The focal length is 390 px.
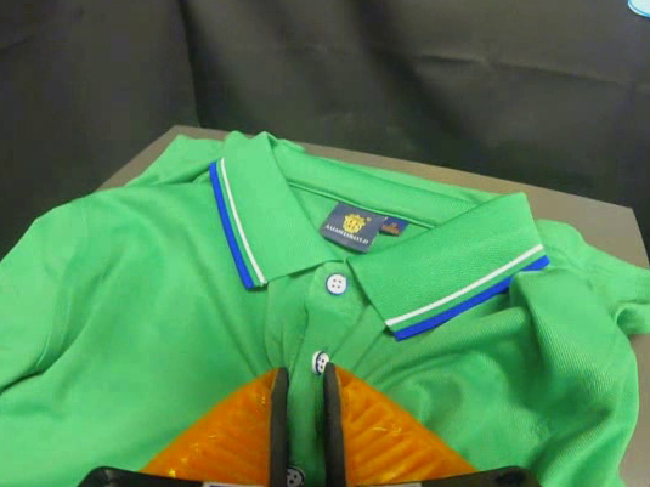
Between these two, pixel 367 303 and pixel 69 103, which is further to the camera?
pixel 69 103

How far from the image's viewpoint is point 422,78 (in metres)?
0.660

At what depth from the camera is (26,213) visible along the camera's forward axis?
466 mm

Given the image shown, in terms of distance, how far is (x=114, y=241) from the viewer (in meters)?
0.190

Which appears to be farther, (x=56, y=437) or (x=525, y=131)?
(x=525, y=131)

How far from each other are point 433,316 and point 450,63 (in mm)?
646

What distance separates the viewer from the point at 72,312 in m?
0.158

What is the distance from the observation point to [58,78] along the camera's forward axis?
0.430m

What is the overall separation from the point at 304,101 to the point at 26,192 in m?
0.543

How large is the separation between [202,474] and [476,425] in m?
0.091

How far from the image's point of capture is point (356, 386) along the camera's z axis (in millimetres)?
127

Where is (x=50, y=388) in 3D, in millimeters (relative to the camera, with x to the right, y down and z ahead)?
(-122, 79, 132)

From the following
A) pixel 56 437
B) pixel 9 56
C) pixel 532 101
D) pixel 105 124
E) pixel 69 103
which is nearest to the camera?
pixel 56 437

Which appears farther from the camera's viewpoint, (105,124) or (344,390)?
(105,124)

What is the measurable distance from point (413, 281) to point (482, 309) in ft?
0.112

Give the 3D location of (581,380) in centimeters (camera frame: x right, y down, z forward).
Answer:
(9.0, 5.7, 10.7)

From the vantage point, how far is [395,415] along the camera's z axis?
0.353ft

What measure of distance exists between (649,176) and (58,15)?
1.165m

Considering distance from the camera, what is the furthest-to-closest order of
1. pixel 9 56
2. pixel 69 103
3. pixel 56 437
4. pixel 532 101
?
pixel 532 101
pixel 69 103
pixel 9 56
pixel 56 437

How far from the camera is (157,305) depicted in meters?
0.172

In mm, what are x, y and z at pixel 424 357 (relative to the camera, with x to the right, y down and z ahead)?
(39, 52, 145)

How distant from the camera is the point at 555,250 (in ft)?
0.556

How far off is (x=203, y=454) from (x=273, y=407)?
3.4 cm
